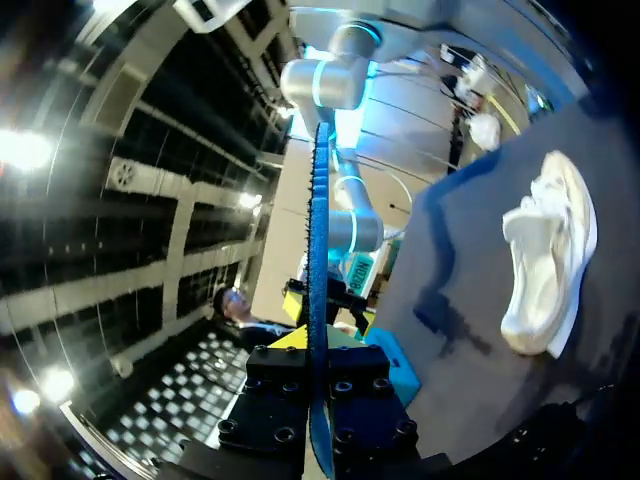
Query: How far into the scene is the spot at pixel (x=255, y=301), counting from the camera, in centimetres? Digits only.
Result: 278
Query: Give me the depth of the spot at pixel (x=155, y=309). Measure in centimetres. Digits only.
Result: 450
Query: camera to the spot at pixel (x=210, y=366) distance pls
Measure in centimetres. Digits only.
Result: 582
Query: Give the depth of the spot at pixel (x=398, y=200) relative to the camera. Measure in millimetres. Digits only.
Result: 2074
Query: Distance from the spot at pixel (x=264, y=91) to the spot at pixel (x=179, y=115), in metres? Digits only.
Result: 3.20
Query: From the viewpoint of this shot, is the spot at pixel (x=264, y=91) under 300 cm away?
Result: No.
